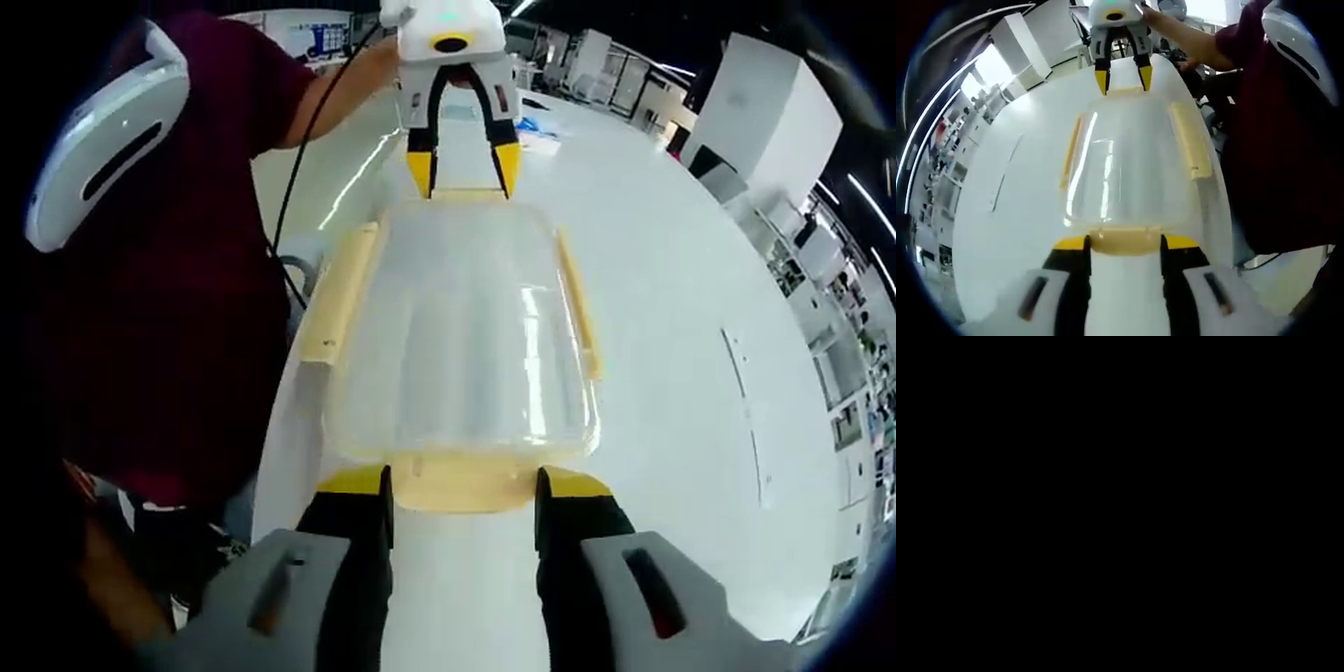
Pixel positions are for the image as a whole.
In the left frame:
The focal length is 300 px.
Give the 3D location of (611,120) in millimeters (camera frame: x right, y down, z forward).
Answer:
(842, -1299, 1211)

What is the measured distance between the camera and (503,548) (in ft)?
0.601

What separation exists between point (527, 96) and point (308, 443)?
1.594 meters

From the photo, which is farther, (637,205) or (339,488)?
(637,205)

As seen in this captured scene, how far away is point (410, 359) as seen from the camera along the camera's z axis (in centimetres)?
16.4

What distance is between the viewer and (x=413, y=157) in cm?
21.1

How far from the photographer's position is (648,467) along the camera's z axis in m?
0.228

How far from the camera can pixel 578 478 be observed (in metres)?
0.095

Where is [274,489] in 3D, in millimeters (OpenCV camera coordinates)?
(-152, 116, 176)

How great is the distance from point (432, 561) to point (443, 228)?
0.244 metres

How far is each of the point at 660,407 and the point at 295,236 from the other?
2.108 feet

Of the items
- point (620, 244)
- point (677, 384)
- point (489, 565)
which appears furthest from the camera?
point (620, 244)

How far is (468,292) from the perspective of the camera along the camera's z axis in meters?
0.184

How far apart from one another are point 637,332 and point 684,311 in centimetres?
12.9

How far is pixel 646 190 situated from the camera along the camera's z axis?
594 mm

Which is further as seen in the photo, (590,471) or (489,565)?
(590,471)

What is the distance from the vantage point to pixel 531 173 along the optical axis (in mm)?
494
